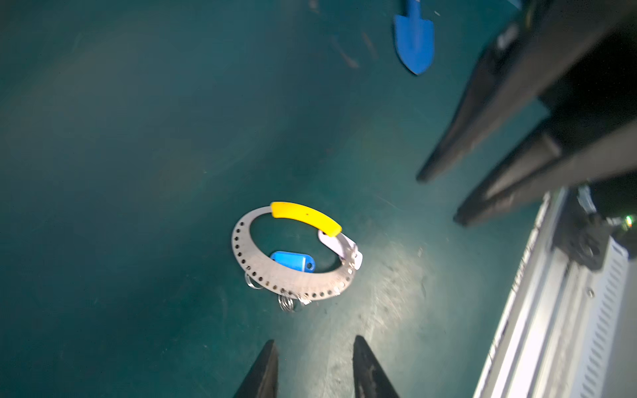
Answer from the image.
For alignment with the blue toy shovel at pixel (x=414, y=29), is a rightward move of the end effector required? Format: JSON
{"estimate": true}
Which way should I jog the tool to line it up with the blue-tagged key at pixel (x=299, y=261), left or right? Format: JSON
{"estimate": "left"}
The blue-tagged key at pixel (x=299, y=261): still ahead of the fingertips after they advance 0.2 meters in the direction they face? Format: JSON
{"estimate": false}
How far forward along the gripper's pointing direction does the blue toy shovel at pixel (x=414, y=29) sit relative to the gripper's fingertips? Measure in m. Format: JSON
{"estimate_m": 0.35}
